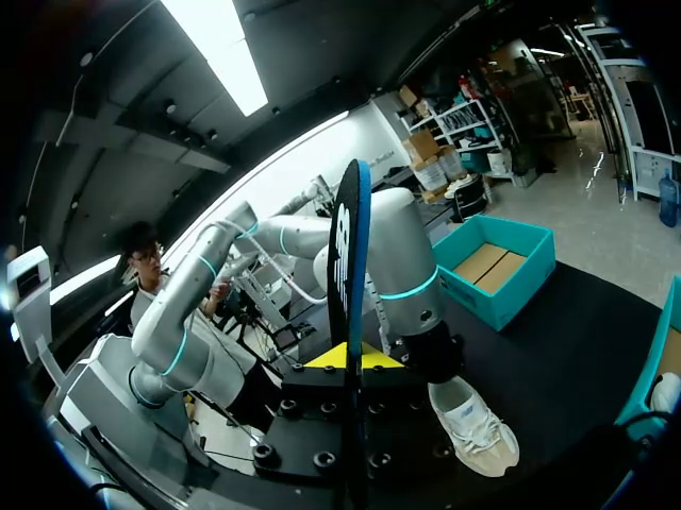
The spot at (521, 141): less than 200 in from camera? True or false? True.
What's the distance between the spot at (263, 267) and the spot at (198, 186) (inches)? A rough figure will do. Approximately 97 in.
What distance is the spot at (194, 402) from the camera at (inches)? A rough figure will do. Approximately 103 in.
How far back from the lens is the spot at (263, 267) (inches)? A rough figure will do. Approximately 166 in.
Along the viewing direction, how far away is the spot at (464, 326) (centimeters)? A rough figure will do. Approximately 58 cm.
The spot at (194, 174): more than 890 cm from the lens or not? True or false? False.
